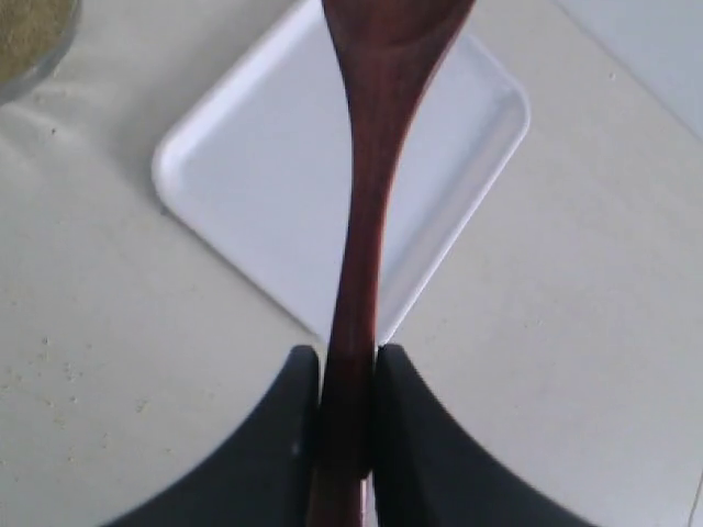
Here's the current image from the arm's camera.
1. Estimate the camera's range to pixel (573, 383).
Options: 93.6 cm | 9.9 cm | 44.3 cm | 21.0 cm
44.3 cm
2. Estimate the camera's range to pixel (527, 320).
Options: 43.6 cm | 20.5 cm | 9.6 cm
43.6 cm
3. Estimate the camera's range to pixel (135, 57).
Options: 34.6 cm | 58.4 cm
34.6 cm
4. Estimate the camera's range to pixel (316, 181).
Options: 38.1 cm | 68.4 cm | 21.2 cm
38.1 cm
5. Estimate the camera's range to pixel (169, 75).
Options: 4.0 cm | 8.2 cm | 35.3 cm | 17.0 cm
35.3 cm
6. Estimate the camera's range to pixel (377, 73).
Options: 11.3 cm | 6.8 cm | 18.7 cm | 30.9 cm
11.3 cm
